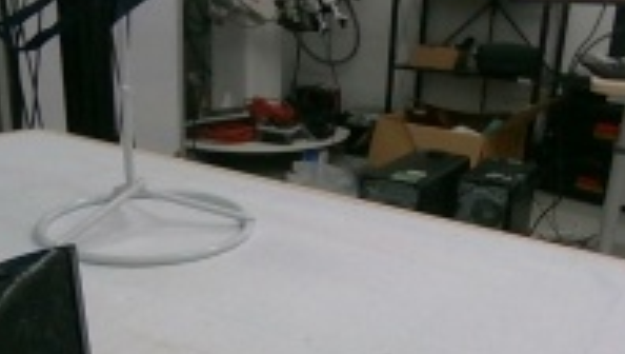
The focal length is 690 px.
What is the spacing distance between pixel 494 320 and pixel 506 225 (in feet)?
5.000

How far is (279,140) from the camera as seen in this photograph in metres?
3.107

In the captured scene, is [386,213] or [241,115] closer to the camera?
[386,213]

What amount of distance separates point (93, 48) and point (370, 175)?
72.3 cm

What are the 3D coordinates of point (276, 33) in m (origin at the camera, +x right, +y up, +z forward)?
(-0.171, 0.683, 3.393)

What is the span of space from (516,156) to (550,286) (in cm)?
249.1

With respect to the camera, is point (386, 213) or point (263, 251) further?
point (386, 213)

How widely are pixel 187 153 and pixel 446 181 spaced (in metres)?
1.571

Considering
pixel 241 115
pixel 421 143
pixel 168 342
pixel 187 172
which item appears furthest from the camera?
pixel 241 115

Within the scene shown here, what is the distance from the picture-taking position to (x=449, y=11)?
337.2 cm

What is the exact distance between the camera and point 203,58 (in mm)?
3273

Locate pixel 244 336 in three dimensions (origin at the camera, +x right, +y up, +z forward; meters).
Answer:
(-0.031, -0.074, 0.313)

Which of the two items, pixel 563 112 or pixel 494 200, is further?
pixel 563 112

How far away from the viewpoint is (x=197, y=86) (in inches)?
127.58

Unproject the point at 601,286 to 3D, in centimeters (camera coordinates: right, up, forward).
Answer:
(16.4, -6.2, 38.1)

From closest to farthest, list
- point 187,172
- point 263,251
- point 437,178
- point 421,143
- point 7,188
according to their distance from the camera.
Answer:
point 263,251 → point 7,188 → point 187,172 → point 437,178 → point 421,143

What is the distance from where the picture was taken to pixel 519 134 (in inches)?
107.55

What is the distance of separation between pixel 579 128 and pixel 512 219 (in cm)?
112.0

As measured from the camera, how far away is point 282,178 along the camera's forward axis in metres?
3.019

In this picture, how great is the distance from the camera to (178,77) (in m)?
2.790

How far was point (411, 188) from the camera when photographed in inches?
66.30

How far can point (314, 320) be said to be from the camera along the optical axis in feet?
1.087

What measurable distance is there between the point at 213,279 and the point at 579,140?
2.649 meters
